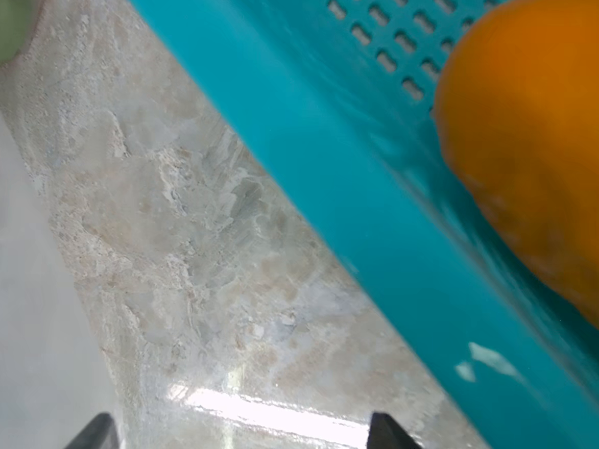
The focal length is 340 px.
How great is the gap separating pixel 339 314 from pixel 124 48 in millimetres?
171

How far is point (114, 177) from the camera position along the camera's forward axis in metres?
0.179

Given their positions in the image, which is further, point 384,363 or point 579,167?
point 384,363

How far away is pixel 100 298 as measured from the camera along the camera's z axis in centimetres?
18.3

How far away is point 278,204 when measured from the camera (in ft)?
0.537

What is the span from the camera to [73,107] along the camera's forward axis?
0.183 metres

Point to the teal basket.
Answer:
[309, 114]

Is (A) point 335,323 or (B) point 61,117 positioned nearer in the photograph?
(A) point 335,323

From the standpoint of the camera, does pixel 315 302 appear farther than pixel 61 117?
No

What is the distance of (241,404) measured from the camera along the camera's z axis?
0.169 meters

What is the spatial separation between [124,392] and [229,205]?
119 mm

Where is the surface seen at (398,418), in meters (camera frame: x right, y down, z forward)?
(0.042, 0.080, 0.157)

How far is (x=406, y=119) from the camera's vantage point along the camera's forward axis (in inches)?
5.90

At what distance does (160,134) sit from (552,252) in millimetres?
165

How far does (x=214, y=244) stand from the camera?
0.170m

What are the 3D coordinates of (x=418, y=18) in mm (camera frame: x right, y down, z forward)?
(47, -78, 152)

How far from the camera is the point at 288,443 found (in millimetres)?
166

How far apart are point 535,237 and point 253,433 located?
14.6 centimetres
